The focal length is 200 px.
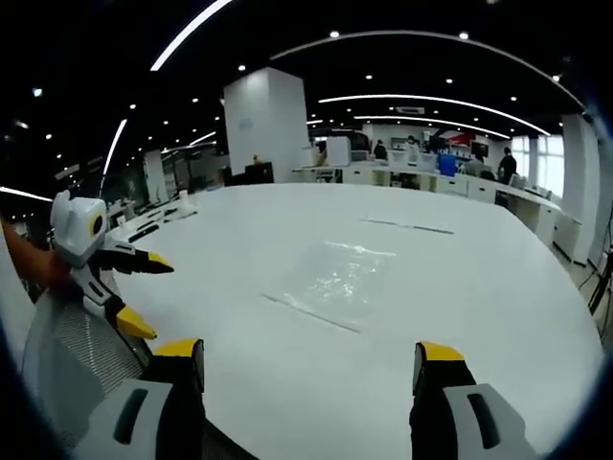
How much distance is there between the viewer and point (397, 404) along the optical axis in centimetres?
12.8

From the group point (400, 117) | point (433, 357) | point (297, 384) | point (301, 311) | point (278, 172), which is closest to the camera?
point (433, 357)

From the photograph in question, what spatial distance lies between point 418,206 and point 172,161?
5.95 metres

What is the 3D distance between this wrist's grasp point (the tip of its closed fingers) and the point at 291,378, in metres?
0.09

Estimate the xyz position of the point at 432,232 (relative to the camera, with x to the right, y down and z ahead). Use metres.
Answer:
(0.331, -0.032, 0.462)

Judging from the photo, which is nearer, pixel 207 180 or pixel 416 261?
pixel 416 261

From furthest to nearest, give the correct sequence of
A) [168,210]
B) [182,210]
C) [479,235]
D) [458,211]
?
1. [168,210]
2. [182,210]
3. [458,211]
4. [479,235]

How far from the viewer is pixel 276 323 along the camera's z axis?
244 millimetres

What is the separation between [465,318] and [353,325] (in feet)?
0.53

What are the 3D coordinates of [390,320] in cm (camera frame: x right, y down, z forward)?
(10.6, 9.7, 23.0)

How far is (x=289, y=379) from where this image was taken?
0.17m

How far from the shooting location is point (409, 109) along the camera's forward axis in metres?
4.18

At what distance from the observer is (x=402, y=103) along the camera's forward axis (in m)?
3.99

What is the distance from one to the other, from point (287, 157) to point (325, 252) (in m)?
2.52

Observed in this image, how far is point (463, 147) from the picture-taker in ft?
14.45

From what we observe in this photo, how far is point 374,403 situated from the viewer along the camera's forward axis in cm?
13.4

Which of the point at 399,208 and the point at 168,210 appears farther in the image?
the point at 168,210

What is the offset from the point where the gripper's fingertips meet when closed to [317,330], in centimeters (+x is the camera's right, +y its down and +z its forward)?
(0.1, 4.9, 10.3)

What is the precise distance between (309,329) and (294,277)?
0.12 m

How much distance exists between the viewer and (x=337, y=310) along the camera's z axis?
259 millimetres

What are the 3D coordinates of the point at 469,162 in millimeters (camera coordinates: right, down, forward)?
(3041, -1540, 2636)

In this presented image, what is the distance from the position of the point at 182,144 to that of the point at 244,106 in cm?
342.8

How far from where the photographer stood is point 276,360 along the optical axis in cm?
19.1

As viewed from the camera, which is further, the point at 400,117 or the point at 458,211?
the point at 400,117

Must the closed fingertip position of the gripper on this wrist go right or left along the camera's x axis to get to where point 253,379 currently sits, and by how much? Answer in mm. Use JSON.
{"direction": "left", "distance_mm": 67}

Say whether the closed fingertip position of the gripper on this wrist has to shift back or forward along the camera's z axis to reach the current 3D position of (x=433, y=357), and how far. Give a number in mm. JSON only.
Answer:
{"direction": "back", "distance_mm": 55}

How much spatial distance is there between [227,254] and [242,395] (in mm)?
330
